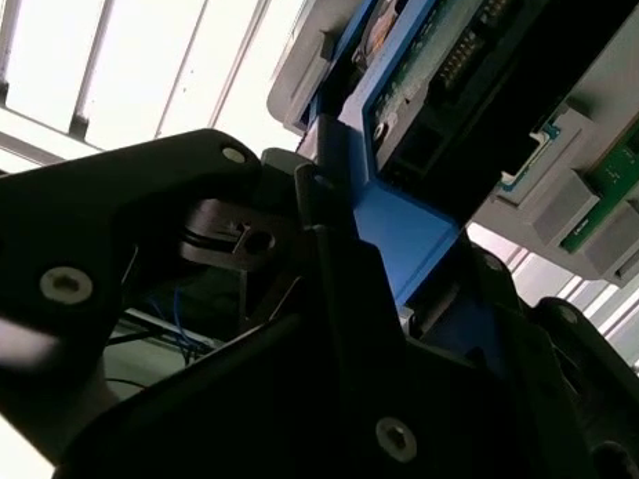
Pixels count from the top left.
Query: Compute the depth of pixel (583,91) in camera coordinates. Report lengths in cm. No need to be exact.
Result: 24 centimetres.
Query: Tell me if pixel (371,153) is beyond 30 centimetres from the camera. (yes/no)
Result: No.
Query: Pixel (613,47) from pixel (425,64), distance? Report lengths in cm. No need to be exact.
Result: 16 centimetres.
